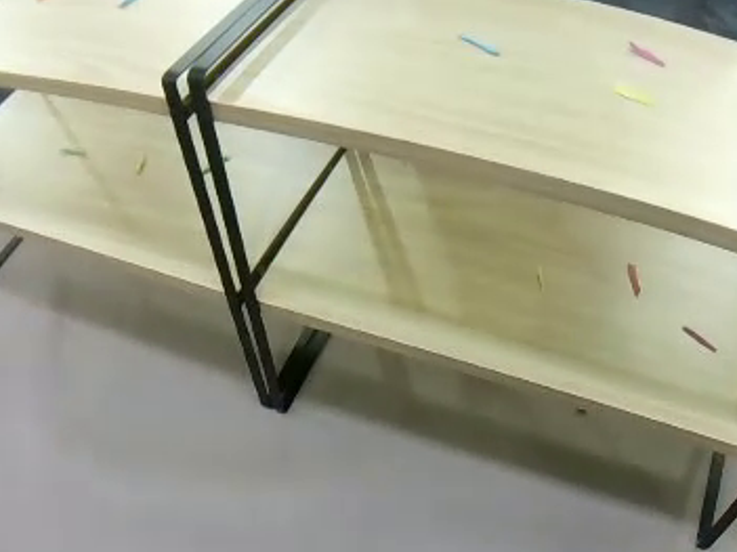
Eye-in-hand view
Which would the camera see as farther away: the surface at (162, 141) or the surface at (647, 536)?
surface at (162, 141)

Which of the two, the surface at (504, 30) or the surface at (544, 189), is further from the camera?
surface at (504, 30)

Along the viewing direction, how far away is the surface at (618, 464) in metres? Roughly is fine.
0.62

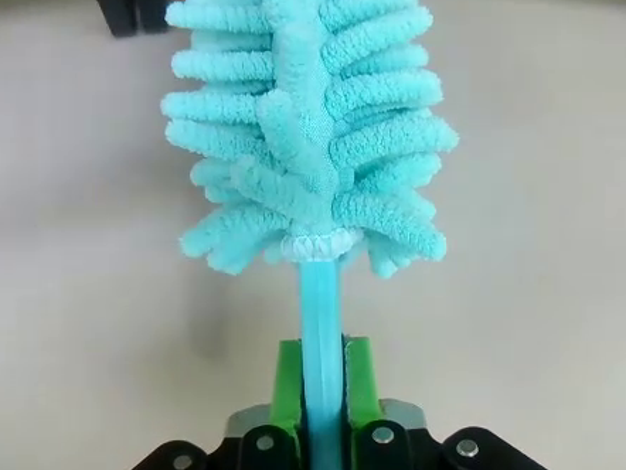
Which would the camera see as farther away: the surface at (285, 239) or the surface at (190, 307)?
surface at (190, 307)

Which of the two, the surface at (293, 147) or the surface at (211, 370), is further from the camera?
surface at (211, 370)

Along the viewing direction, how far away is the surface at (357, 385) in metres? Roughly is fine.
0.12

